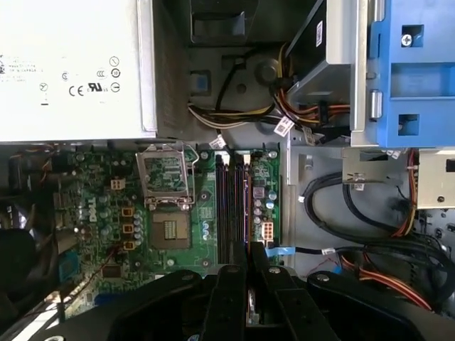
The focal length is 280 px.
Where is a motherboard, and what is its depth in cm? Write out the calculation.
Position in the image: (144, 209)
Endpoints: (76, 232), (278, 208)
Span in the image = sqrt((278 - 76)^2 + (232 - 208)^2) = 203 px
True span ≈ 22.2 cm
Depth = focal length * true span / span in the image = 280 * 22.2 / 203 = 30.6 cm
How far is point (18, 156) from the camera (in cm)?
23.3
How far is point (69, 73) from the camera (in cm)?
15.0
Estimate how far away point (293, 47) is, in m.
0.224
